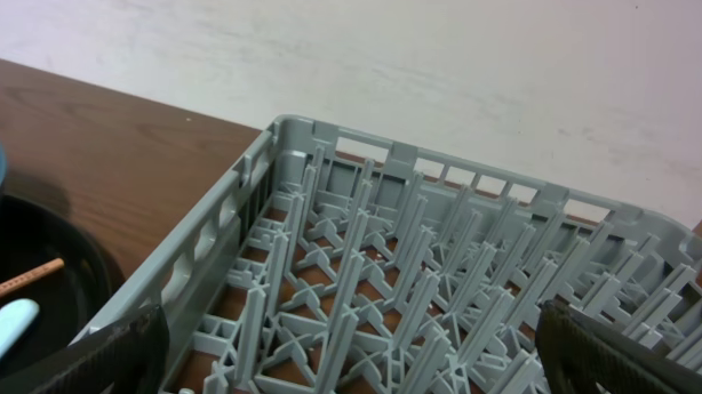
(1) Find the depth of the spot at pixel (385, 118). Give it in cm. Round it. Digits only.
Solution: 58
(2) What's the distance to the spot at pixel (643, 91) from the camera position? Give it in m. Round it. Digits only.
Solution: 0.52
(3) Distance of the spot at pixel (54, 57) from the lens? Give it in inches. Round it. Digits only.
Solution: 24
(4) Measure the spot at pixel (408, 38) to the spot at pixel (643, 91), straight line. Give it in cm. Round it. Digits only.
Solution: 34
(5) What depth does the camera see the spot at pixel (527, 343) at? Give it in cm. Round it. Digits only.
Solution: 33
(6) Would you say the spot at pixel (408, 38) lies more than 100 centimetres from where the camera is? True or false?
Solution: false
